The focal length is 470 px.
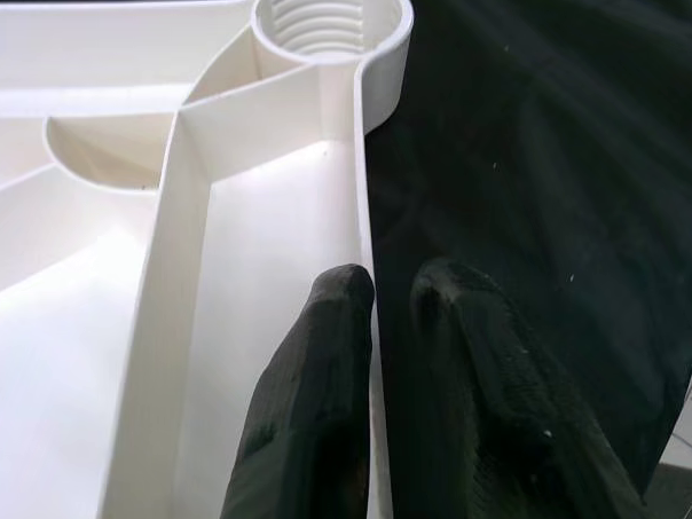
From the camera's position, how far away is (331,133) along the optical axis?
16.1cm

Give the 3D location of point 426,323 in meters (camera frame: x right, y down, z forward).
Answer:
(0.016, 0.013, 0.092)

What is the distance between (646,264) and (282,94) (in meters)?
0.129

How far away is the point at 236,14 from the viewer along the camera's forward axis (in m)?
0.180

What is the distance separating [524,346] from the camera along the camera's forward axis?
0.063 m

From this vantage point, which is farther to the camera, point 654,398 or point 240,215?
point 240,215

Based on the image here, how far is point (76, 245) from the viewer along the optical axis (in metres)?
0.166

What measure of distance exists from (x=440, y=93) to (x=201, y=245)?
109 millimetres

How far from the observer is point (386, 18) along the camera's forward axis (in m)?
0.168

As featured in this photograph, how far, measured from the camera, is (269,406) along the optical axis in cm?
6.4

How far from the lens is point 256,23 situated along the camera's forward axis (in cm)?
16.9

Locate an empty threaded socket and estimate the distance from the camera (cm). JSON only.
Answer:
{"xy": [329, 13], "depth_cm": 16.8}

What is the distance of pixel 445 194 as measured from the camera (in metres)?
0.157

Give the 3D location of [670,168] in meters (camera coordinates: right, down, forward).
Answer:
(0.115, -0.032, 0.160)

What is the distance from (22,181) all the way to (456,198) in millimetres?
145

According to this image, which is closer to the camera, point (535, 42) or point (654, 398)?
point (654, 398)

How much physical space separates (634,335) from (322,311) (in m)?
0.100

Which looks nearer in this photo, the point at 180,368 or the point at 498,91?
the point at 180,368
